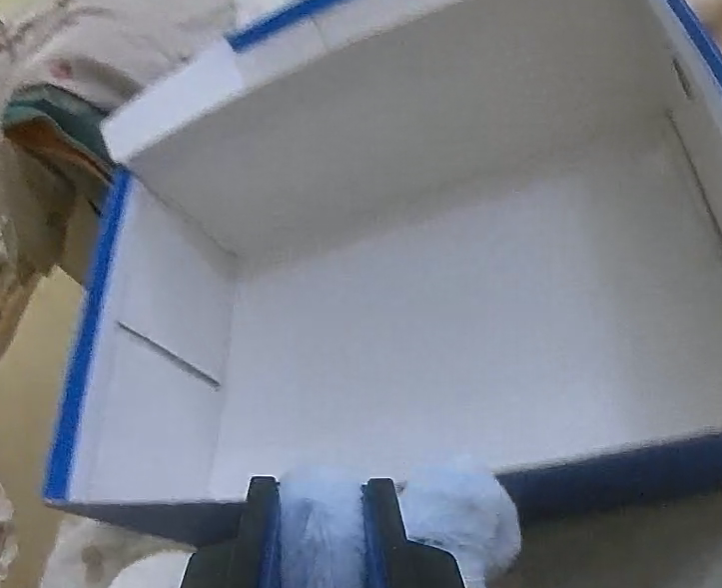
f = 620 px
[request] Which one is more distant from the lens: pixel [692, 376] or pixel [563, 299]?
[reply] pixel [563, 299]
[request] Could you work out the distance between pixel [144, 520] and pixel [130, 89]? Don't use digits.
[reply] fifty-five centimetres
[request] Taking depth into account, what's the distance between pixel [625, 51] and pixel [692, 376]? Don't use digits.
[reply] seventeen centimetres
[request] In this picture, how far from the camera is pixel [314, 75]? Don't use digits.
[reply] thirty-two centimetres
